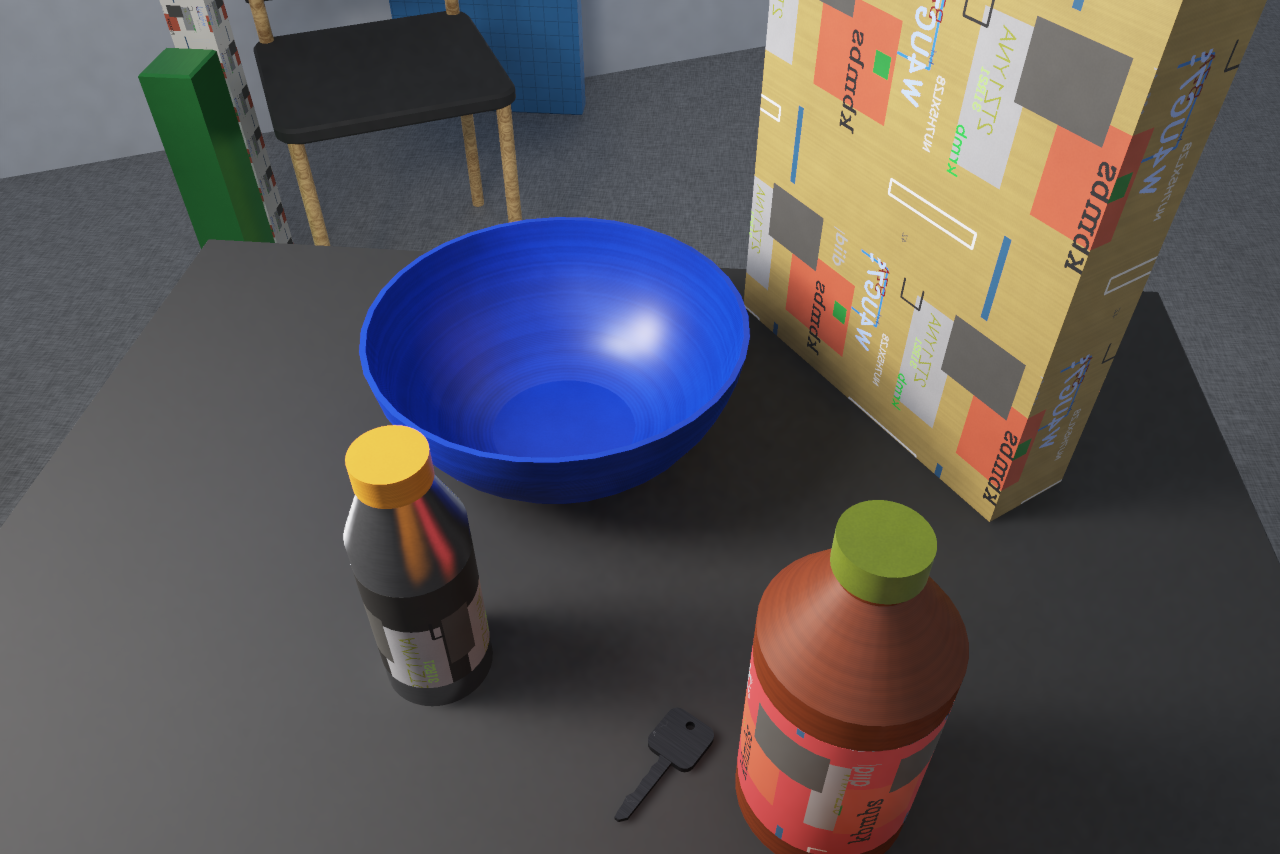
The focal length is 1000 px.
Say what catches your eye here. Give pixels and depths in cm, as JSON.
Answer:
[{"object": "key", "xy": [670, 752], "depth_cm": 42.0}]

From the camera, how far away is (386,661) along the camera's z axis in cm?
42.7

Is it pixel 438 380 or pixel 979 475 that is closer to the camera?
pixel 979 475

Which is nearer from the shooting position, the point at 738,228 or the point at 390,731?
the point at 390,731

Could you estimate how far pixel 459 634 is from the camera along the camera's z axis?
0.41 meters

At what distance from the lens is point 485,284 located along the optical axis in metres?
0.58

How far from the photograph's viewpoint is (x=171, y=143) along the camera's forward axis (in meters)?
1.63

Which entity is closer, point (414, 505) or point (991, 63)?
point (414, 505)

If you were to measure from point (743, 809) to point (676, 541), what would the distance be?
0.469 feet

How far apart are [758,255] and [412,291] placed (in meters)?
0.21

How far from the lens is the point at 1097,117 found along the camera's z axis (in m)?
0.37

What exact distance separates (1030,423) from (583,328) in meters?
0.26

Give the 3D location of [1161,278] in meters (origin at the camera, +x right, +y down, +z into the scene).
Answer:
(1.143, -0.325, 2.199)

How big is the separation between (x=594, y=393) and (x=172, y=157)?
1373mm

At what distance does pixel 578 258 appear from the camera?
586 mm

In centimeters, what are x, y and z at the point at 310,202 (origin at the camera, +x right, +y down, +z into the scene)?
(-60.6, -41.3, 184.4)

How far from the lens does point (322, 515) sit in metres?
0.52

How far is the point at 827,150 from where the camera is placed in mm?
512
